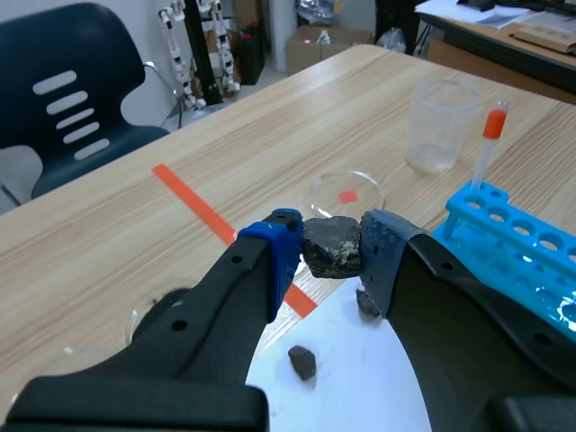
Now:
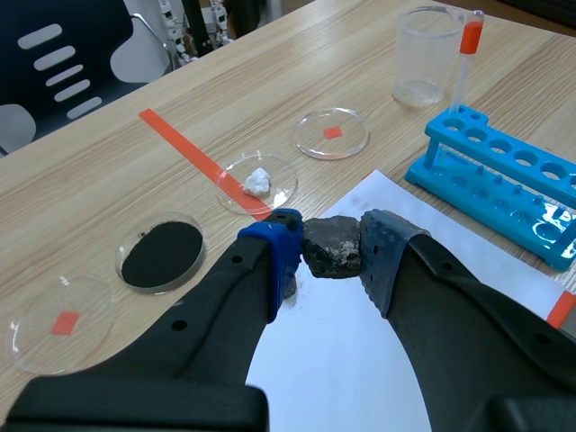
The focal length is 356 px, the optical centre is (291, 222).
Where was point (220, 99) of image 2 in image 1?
[233, 156]
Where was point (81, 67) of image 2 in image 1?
[92, 110]
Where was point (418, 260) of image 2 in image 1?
on the gripper
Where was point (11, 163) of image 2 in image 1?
[21, 216]
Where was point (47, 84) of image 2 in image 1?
[57, 126]
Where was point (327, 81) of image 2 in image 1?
[340, 142]
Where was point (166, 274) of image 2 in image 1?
hidden
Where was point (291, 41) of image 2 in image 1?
[303, 100]
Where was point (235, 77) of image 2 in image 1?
[248, 135]
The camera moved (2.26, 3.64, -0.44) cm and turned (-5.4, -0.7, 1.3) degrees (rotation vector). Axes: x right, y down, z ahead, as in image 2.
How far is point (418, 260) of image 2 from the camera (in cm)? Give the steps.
In image 1: it moves with the camera, so can't triangulate
Depth ≈ 10.0 cm
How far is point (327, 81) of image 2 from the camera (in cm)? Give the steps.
In image 1: (340, 142)
Lens distortion: small
With the camera's turn undone = (340, 142) rotated by (5.4, 0.7, -1.3) degrees = (344, 105)
Shift in y = 105 - 81 = 24 px
Pixels from centre = 105 - 222 = -117 px
Depth = (focal length · move down - pixels from centre · move ahead) / shift = (356 · 3.64 - (-117) · (-0.44)) / 24 = (1295.84 - 51.48) / 24 = 1244.36 / 24 = 51.8 cm
